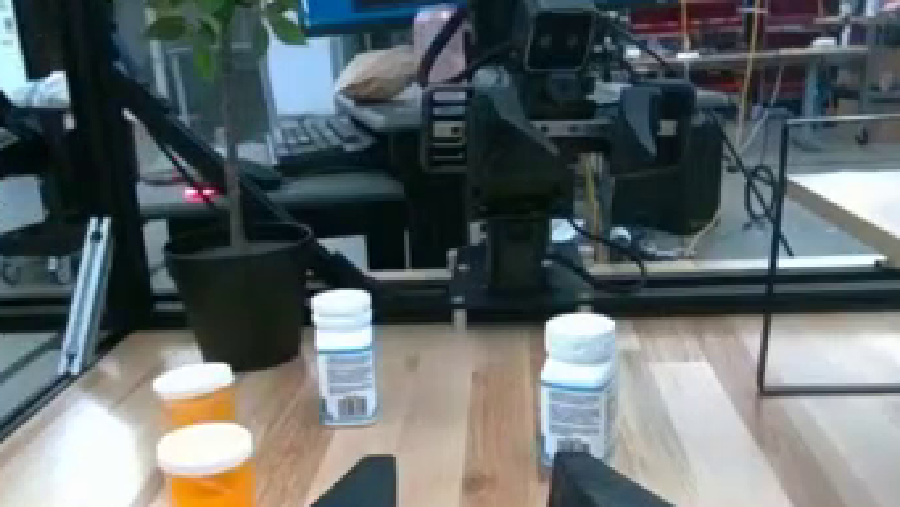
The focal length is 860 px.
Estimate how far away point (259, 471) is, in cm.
52.8
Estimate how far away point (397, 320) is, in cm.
76.4
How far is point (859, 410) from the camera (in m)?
0.533
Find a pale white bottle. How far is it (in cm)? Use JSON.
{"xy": [579, 371], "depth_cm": 47.9}
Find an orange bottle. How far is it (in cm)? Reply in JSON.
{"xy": [204, 455], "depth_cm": 40.8}
